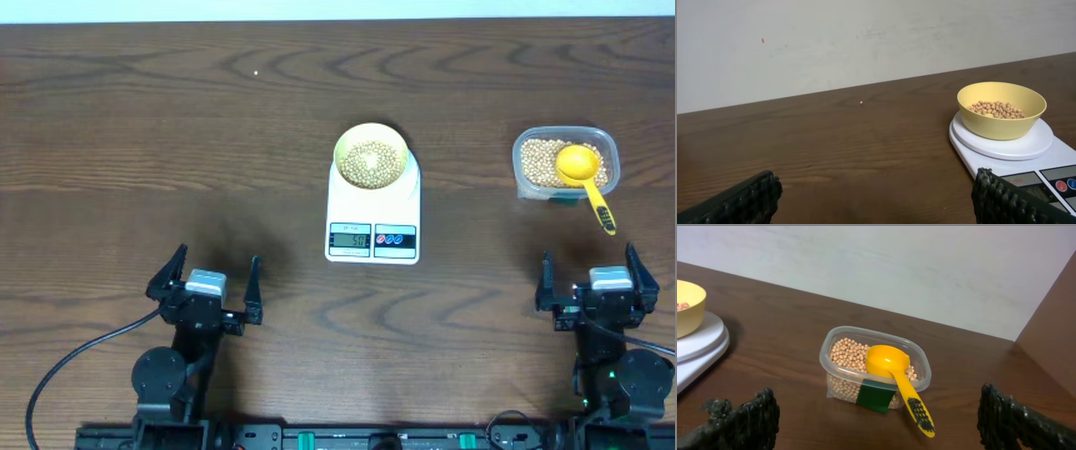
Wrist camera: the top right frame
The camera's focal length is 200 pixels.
1. hmm, the scale @ 1026,156... left of my hand or right? Format: JSON
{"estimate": "right"}
2. gripper pushed 40 centimetres where it points... still short of the scale @ 1026,156? Format: JSON
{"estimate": false}
